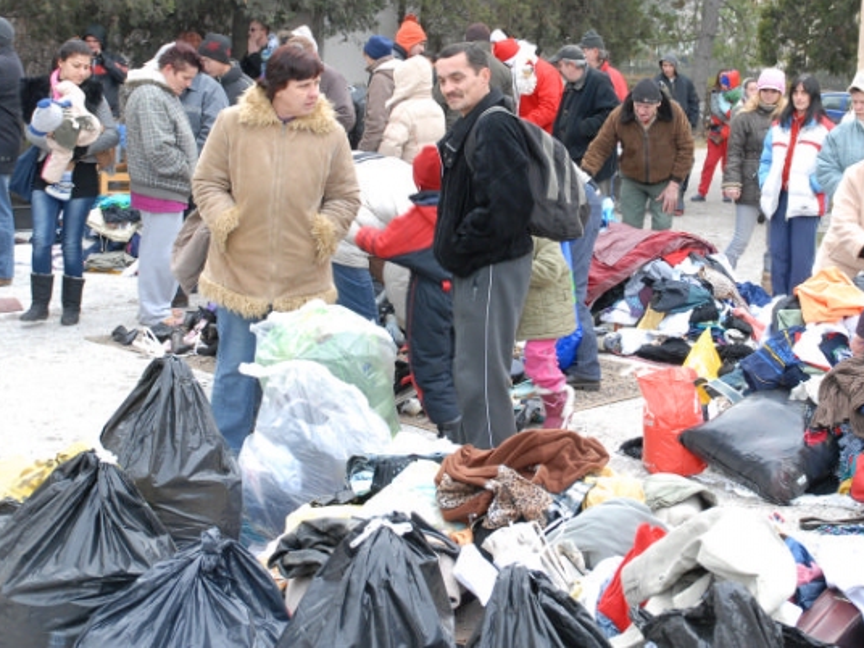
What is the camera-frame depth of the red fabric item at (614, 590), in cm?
362.9
